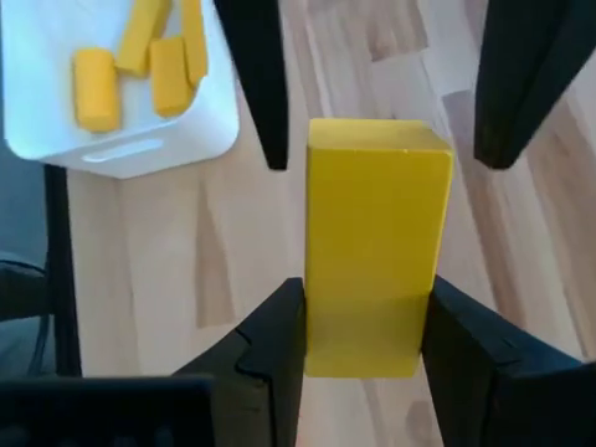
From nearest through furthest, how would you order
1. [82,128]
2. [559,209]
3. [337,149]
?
[337,149] → [559,209] → [82,128]

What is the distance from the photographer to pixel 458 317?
7.7cm

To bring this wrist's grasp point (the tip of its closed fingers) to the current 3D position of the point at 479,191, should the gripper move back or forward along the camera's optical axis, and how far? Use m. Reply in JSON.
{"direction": "forward", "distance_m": 0.161}

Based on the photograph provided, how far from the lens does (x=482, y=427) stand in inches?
2.51

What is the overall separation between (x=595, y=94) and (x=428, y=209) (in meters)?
0.263

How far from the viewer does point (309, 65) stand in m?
0.314

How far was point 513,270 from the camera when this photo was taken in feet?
0.842

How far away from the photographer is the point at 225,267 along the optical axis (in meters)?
0.304

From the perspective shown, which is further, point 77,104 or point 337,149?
point 77,104

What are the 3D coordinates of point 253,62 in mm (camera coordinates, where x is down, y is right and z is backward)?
(-32, -9, -81)

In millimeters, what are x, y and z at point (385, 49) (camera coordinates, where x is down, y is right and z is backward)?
(-132, 67, -302)

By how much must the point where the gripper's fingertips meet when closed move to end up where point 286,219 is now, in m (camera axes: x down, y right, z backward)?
(-0.022, -0.025, -0.190)

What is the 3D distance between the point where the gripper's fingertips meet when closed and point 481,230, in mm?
191

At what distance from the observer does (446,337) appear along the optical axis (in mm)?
77

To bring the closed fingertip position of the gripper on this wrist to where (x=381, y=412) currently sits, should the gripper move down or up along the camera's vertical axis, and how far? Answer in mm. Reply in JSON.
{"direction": "down", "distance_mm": 107}

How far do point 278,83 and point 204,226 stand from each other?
24.1 cm

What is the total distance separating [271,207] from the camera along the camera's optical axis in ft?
0.993

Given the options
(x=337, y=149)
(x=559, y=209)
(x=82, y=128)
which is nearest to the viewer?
(x=337, y=149)

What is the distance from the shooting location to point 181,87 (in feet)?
1.018

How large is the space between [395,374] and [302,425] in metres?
0.202

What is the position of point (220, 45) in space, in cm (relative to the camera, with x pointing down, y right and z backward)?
(-13.3, -5.7, -30.4)

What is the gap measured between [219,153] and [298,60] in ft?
0.315

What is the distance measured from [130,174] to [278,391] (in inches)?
11.52

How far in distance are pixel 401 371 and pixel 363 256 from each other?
0.035 m

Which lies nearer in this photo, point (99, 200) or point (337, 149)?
point (337, 149)

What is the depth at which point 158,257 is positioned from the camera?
31.8cm

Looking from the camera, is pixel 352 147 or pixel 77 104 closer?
pixel 352 147
